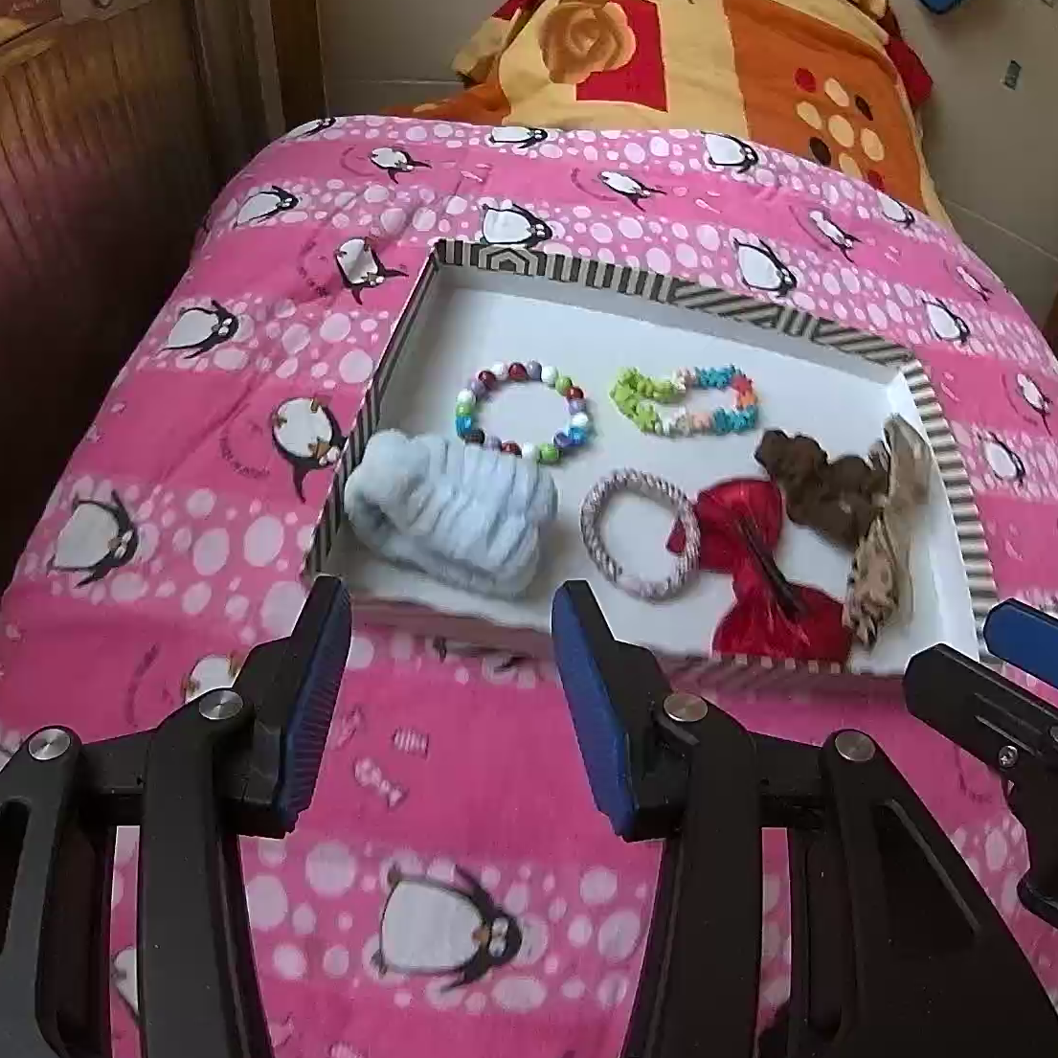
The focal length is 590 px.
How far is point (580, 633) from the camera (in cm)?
10.0
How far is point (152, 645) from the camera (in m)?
0.220
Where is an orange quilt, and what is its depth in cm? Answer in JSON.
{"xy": [706, 33], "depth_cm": 45.2}
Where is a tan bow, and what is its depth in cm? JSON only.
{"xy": [888, 540], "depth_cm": 22.3}
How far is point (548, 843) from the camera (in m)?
0.180
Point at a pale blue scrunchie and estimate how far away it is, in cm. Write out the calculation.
Pixel: (452, 511)
Endpoints: (350, 473), (543, 540)
Size in the image = √((543 − 350)² + (540 − 473)²) = 204 px
Physical size ≈ 7.9 cm
Distance = focal length × physical size / size in the image = 590 × 7.9 / 204 = 22.8 cm
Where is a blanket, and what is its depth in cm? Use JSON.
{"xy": [227, 444], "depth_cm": 28.0}
